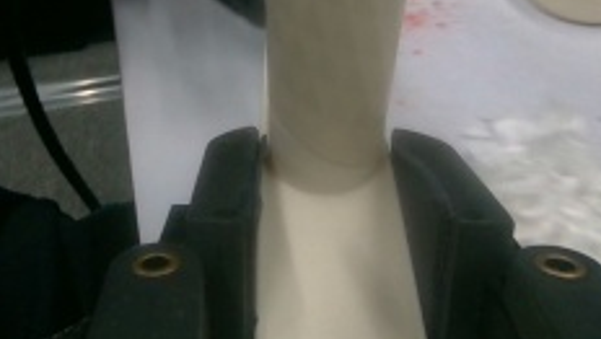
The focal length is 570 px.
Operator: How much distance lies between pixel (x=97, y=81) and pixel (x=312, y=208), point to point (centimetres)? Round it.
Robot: 140 centimetres.
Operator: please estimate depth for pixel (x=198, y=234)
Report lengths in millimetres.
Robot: 77 millimetres.
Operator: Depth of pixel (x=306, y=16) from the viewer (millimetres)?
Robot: 79 millimetres.
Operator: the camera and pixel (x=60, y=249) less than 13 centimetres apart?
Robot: No.
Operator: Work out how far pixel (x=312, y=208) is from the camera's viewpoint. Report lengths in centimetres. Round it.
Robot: 10 centimetres.
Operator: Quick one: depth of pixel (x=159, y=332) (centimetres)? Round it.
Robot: 6 centimetres.
